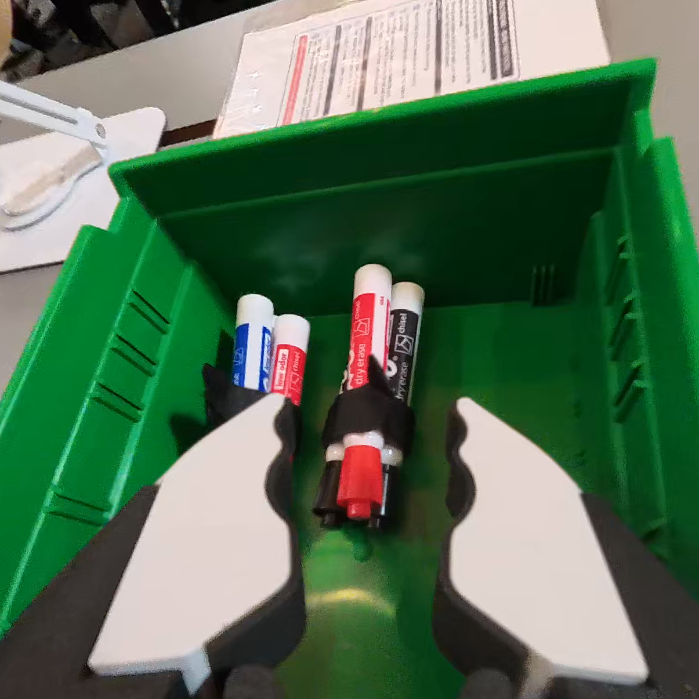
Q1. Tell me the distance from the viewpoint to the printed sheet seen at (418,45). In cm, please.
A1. 39.4 centimetres

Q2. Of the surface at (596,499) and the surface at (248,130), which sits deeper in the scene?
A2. The surface at (248,130)

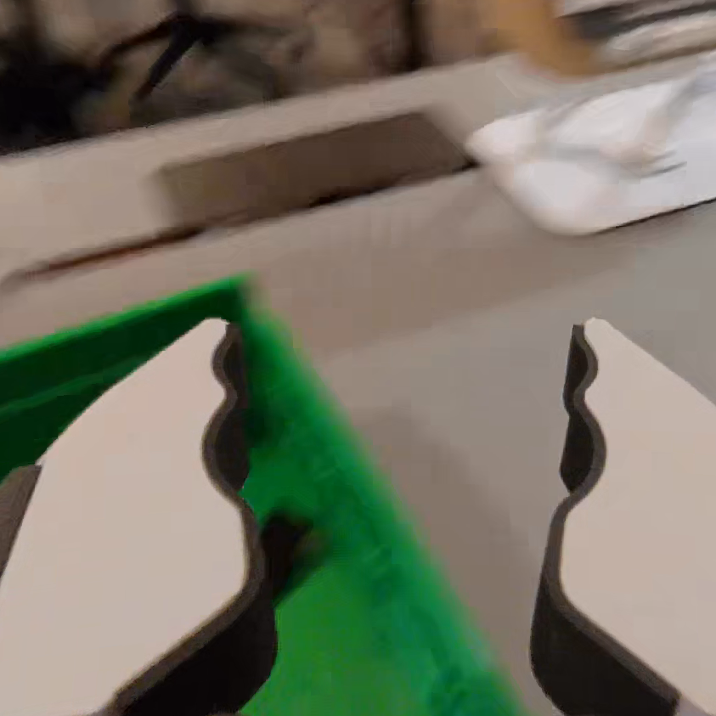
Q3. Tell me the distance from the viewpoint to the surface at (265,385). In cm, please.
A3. 33.6 centimetres

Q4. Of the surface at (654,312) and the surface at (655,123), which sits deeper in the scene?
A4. The surface at (655,123)

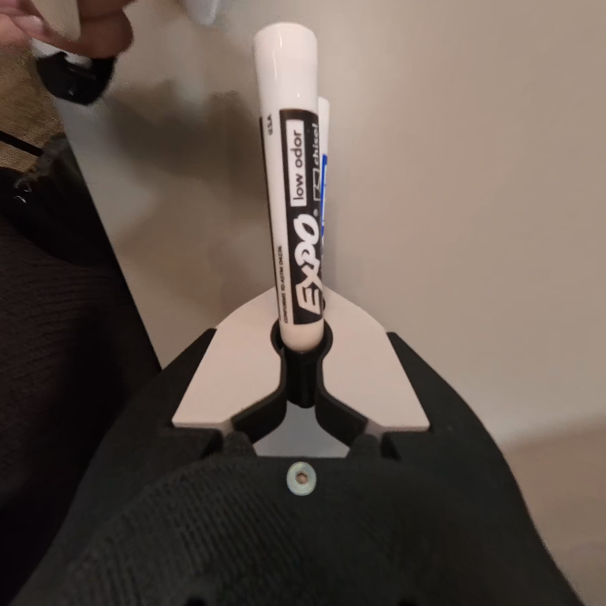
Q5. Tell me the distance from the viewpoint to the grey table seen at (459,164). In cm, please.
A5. 14.6 centimetres

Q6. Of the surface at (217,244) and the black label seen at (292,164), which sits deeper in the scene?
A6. The surface at (217,244)

